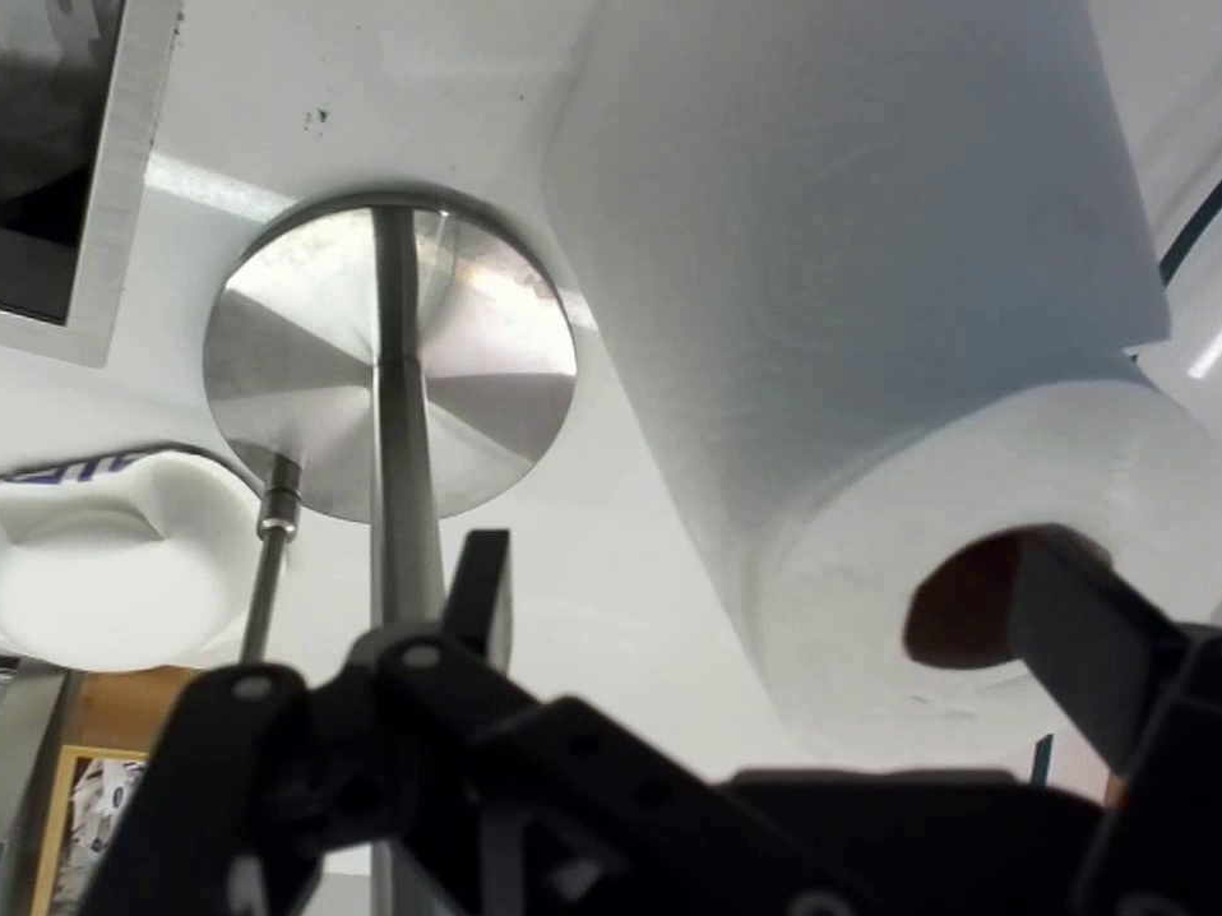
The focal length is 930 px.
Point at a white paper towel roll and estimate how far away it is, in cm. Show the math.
Position in the image: (847, 214)
Endpoints: (645, 432), (1154, 265)
Span in pixels = √((1154 − 645)² + (432 − 265)²) = 536 px
Physical span ≈ 12.2 cm
Depth = focal length × physical span / span in pixels = 930 × 12.2 / 536 = 21.2 cm
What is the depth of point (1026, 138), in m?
0.201
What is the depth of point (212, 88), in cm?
36.1
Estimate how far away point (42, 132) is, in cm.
52.5
